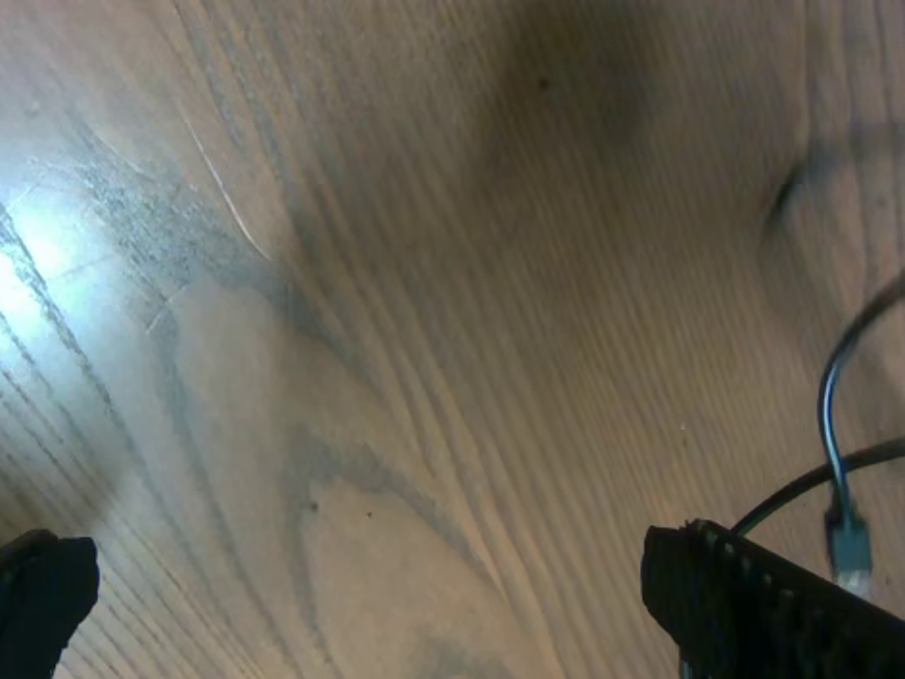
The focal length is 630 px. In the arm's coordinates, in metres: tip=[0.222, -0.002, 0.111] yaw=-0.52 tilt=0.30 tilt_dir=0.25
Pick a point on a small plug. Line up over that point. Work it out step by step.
Small plug: pixel (848, 530)
Going straight down, the gripper lands at: (289, 358)
Offset right in the image ≈ 0.251 m
Offset up in the image ≈ -0.094 m
Image right, in the arm's axes = (cos(yaw), sin(yaw)) = (cos(-0.52), sin(-0.52)) = (0.868, -0.497)
Image up, in the arm's axes = (-sin(yaw), cos(yaw)) = (0.497, 0.868)
Move = offset right × image right + offset up × image up = 0.251 × (0.868, -0.497) + (-0.094) × (0.497, 0.868) = (0.171, -0.206) m
New position = tip + move = (0.222, -0.002) + (0.171, -0.206) = (0.393, -0.208) m
Distance to move = √(0.171² + (-0.206)²) = 0.268 m
Lined up already (within 0.02 m)? 0.268 ≥ 0.02, so no
